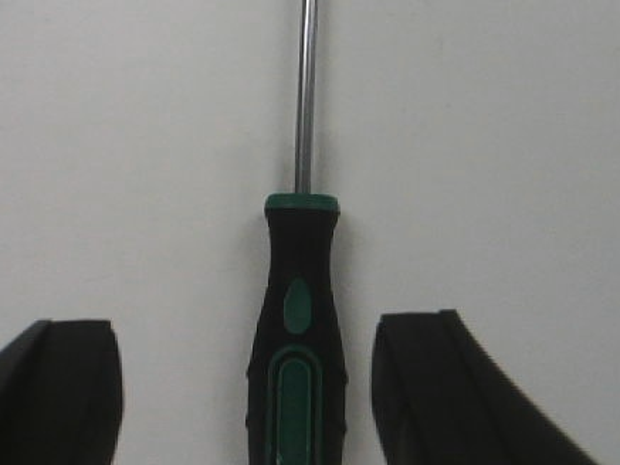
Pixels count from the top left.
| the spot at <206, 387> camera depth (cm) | 25.1 |
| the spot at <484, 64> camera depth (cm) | 25.1 |
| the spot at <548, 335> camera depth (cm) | 24.7 |
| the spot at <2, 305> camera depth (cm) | 25.9 |
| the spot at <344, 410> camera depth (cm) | 22.4 |
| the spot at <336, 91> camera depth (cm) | 25.3 |
